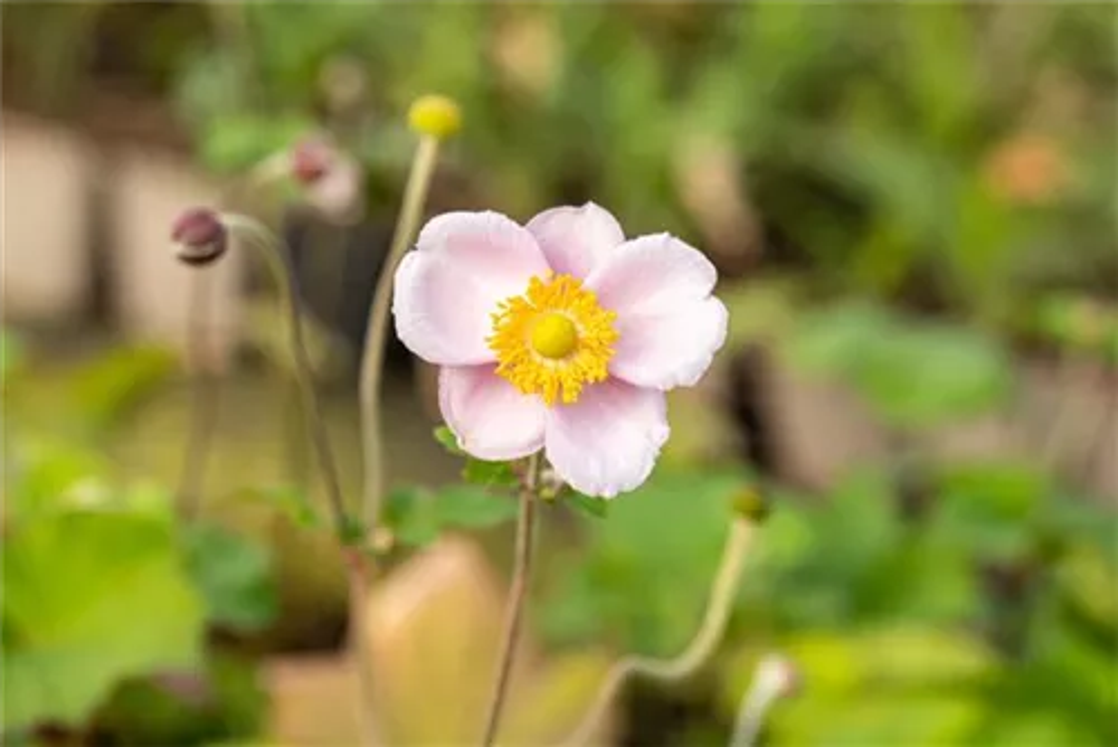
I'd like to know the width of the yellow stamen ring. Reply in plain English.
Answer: The estimated width of the yellow stamen ring is 2.2 cm.
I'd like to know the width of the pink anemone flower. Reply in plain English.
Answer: The estimated width of the pink anemone flower is 5.3 cm.
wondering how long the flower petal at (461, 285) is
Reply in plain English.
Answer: From one end to the other, the flower petal at (461, 285) is roughly 2.7 cm.
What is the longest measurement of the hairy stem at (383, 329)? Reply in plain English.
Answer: The real-world length of the hairy stem at (383, 329) comes to approximately 8.0 cm.
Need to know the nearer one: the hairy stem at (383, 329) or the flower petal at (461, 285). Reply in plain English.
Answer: Of the hairy stem at (383, 329) and the flower petal at (461, 285), the one in front from the camera's view is the flower petal.
